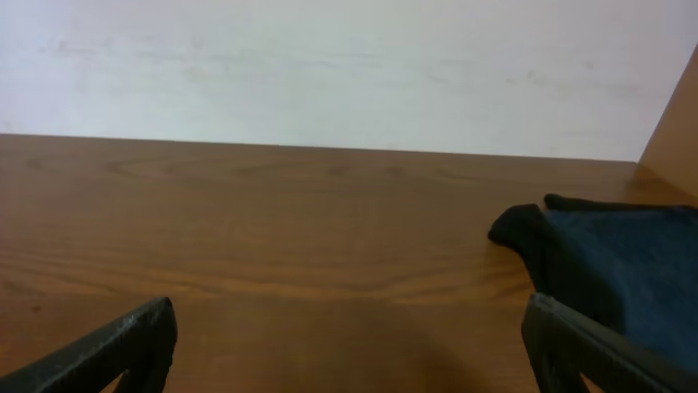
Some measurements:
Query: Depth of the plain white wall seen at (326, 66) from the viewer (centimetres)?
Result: Approx. 54.2 cm.
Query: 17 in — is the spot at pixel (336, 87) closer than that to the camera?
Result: No.
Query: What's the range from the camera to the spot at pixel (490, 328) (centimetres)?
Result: Approx. 30.4 cm.
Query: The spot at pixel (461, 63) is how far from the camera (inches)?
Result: Approx. 21.2 in.
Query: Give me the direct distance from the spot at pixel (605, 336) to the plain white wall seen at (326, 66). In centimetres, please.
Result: Approx. 53.0 cm.
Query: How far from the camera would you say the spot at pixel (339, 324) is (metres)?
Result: Approx. 0.300 m.
